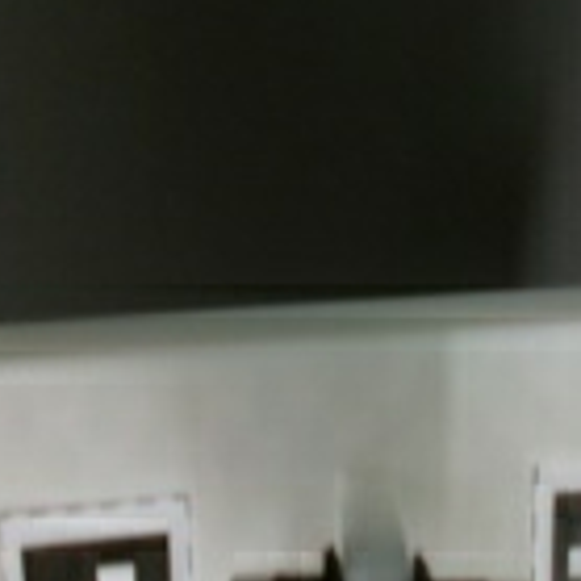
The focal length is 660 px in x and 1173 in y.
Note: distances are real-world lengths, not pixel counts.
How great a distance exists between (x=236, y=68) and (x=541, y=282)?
0.243 ft

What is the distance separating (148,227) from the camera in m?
0.156

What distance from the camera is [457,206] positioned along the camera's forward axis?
146 mm

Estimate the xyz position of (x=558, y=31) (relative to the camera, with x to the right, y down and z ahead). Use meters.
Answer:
(0.057, -0.031, 0.137)

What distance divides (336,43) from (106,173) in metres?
0.055

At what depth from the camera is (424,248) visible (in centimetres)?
14.9

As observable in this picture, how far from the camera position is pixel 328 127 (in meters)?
0.147

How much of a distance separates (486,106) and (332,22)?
0.035 meters

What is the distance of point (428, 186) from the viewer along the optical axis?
14.6cm

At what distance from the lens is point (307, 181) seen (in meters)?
0.150

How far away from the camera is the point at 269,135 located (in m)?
0.149

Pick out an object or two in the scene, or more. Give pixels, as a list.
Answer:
- panel (369,445)

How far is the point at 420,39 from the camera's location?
0.141m

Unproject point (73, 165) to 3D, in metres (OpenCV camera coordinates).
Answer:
(-0.050, -0.016, 0.156)
